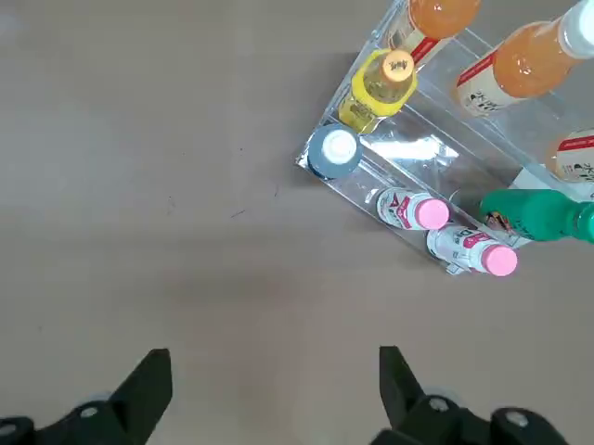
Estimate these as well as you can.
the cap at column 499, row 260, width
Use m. 0.044 m
